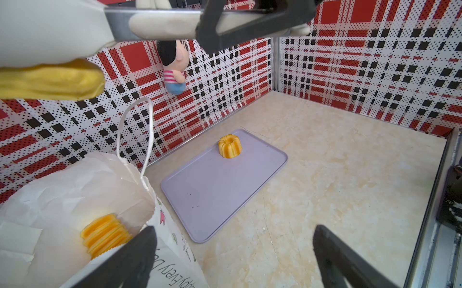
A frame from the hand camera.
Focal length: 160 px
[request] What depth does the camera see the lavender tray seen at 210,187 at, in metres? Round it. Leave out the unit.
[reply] 0.51
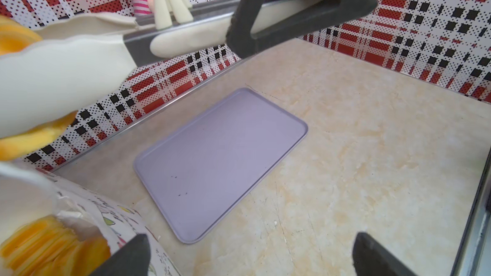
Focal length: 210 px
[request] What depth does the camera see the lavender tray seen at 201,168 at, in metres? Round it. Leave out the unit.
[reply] 0.49
